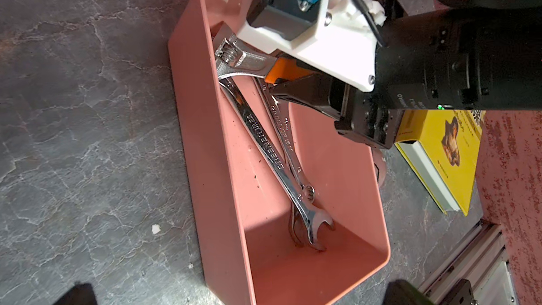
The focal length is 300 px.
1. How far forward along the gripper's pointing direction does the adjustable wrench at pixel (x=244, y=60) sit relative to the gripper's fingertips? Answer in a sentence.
Measured along the approach axis, the fingertips are short of the adjustable wrench at pixel (x=244, y=60) by 20.2 centimetres.
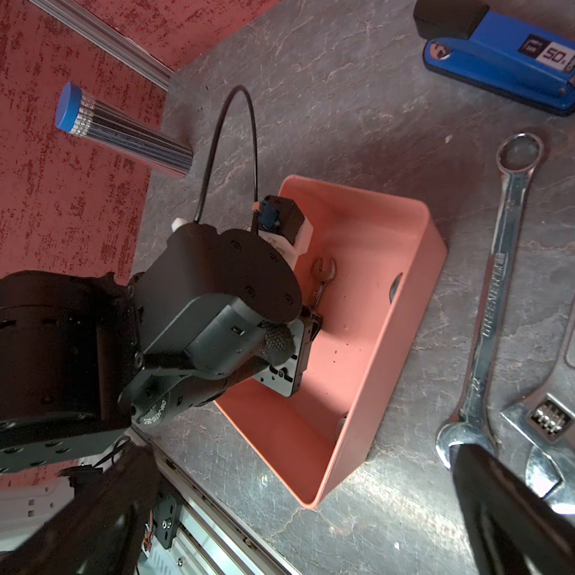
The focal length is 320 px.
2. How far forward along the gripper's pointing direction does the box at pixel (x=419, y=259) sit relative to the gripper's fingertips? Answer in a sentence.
Measured along the approach axis, the fingertips are short of the box at pixel (x=419, y=259) by 15.7 centimetres.
